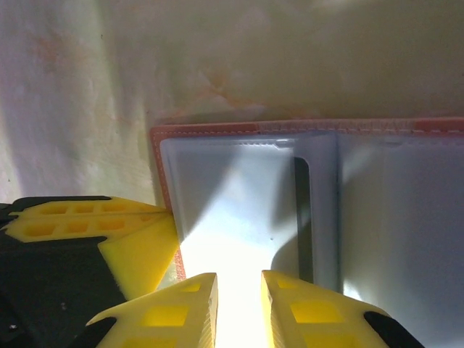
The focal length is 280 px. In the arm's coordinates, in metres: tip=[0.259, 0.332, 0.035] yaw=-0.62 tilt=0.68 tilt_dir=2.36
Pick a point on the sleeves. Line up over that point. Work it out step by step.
Sleeves: at (239, 210)
Going straight down, the gripper lands at: (262, 263)
Error right in the image ~ -0.008 m
Error up in the image ~ 0.020 m
Image right, in the arm's axes = (cos(yaw), sin(yaw)) = (cos(-0.62), sin(-0.62)) = (0.814, -0.581)
Image up, in the arm's axes = (-sin(yaw), cos(yaw)) = (0.581, 0.814)
Move = error right * image right + error up * image up = -0.008 * (0.814, -0.581) + 0.020 * (0.581, 0.814) = (0.005, 0.021) m
Target = tip + move = (0.259, 0.332) + (0.005, 0.021) = (0.264, 0.353) m
Distance to move = sqrt(0.005**2 + 0.021**2) = 0.022 m
Lined up before the move (within 0.02 m)? 0.022 >= 0.02, so no
